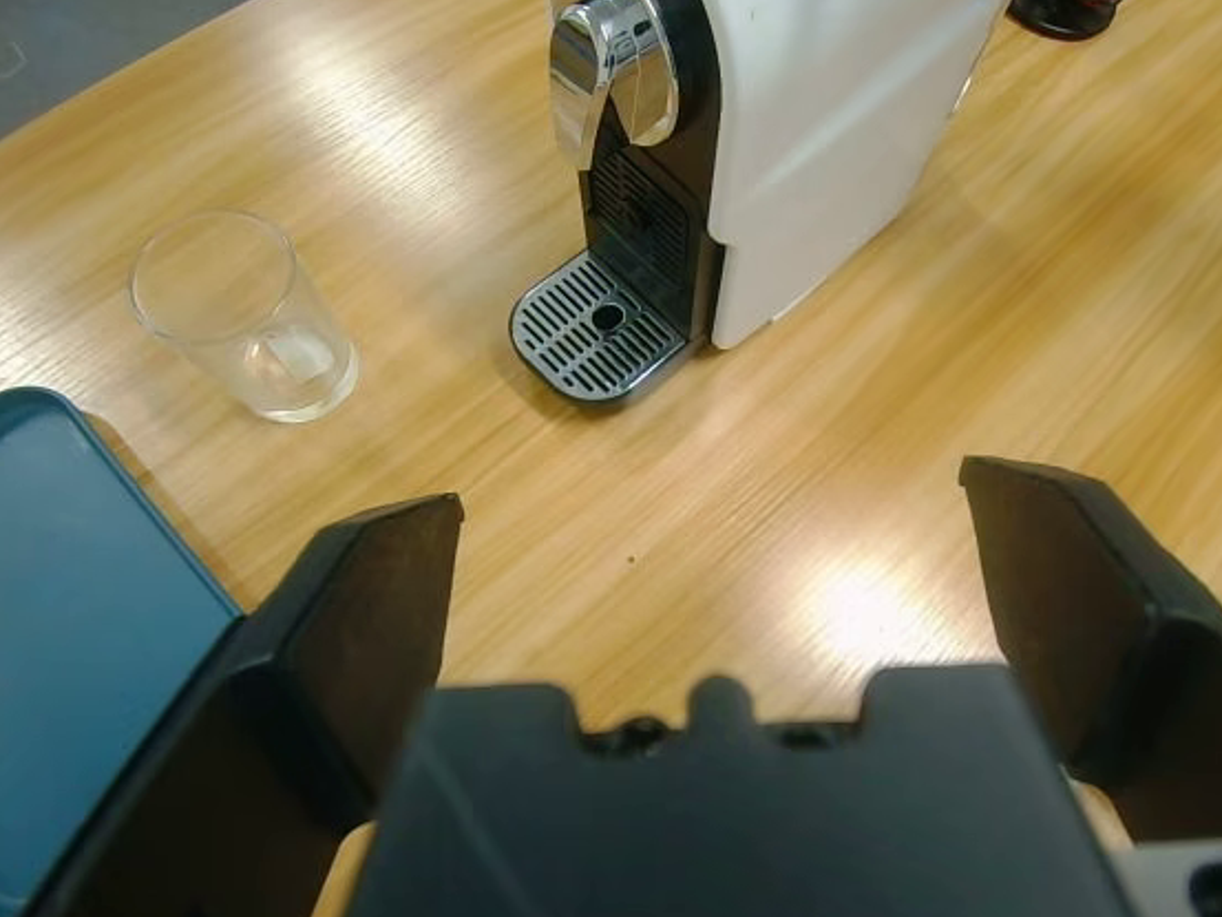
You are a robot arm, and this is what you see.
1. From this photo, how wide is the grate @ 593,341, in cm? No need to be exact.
Around 8 centimetres.
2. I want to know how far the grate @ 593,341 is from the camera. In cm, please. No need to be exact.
Around 37 centimetres.
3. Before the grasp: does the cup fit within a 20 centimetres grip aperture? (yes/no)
Yes.
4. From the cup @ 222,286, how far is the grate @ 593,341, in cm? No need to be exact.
Around 19 centimetres.
